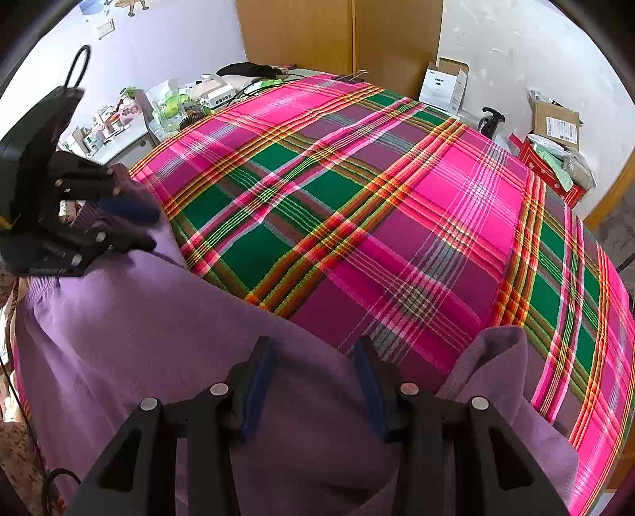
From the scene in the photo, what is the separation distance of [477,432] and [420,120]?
317 millimetres

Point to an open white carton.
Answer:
(444, 85)

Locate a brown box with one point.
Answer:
[556, 123]

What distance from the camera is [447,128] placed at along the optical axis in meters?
0.227

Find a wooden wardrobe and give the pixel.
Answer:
(337,35)

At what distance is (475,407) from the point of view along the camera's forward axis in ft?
0.199

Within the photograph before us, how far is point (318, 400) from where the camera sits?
0.105 m

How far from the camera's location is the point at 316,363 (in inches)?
4.46

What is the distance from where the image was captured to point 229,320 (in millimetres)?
124

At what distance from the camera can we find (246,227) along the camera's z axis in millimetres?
170

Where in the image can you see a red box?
(551, 174)

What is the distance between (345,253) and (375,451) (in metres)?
0.116

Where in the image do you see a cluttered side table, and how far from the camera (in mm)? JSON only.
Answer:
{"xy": [136, 145], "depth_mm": 611}

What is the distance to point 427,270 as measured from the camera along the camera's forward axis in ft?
0.477

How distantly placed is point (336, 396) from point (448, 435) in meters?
0.057

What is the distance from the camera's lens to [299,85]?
308 millimetres

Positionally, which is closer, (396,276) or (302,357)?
(302,357)

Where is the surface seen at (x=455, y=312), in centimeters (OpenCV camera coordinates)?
(8.7, 2.1, 13.1)

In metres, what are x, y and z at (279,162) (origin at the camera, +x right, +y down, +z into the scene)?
(-0.032, -0.105, 0.203)

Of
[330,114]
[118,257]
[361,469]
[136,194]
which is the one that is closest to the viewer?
[361,469]

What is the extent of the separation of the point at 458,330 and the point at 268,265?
12.5 centimetres

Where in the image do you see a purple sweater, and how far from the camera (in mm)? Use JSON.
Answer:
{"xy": [158, 325], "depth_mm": 114}
